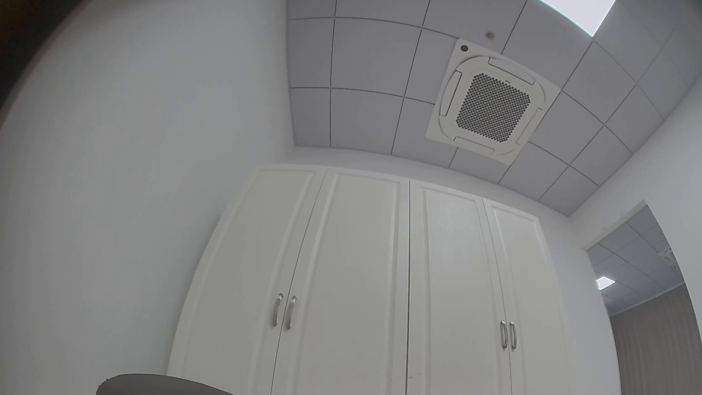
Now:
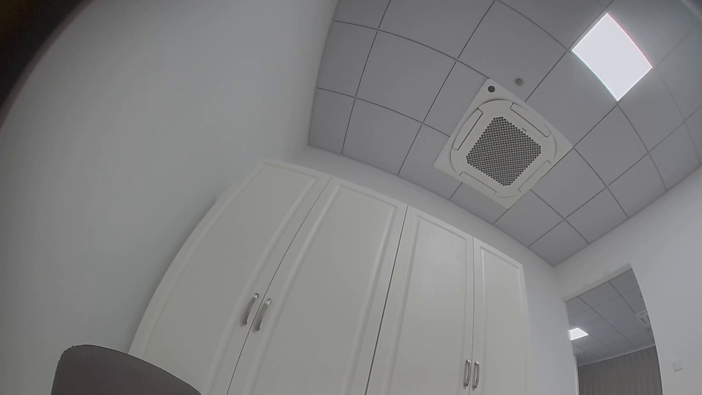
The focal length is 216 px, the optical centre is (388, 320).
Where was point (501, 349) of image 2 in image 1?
[533, 305]
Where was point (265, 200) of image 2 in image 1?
[269, 204]
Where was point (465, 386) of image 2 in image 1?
[504, 348]
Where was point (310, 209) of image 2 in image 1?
[315, 203]
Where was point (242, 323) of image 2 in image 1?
[273, 325]
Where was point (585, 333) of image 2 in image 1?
[612, 281]
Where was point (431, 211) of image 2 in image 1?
[433, 182]
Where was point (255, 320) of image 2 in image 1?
[284, 319]
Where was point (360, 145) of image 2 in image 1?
[347, 133]
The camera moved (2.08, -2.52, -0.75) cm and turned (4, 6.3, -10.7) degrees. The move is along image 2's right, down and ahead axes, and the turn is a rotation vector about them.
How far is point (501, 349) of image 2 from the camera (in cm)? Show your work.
Match in image 1: (533, 305)
Lens distortion: too large to triangulate
Depth ≈ 90.5 cm
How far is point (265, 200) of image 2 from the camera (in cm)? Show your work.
Match in image 1: (269, 204)
Lens distortion: too large to triangulate
Depth ≈ 74.7 cm
